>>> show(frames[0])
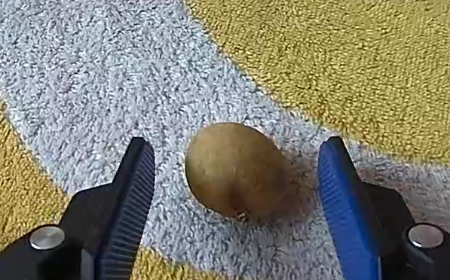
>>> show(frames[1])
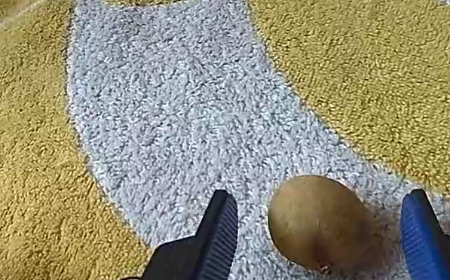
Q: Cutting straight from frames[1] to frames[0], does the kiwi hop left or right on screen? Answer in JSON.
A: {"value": "left"}
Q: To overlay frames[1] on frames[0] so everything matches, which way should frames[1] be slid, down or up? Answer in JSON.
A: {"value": "up"}
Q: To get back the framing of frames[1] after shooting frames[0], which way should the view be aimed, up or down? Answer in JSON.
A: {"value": "up"}
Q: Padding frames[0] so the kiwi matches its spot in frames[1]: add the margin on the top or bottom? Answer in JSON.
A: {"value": "top"}
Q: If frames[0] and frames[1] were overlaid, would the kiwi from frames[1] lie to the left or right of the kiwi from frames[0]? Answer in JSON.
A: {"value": "right"}
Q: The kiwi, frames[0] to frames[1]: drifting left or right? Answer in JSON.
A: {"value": "right"}
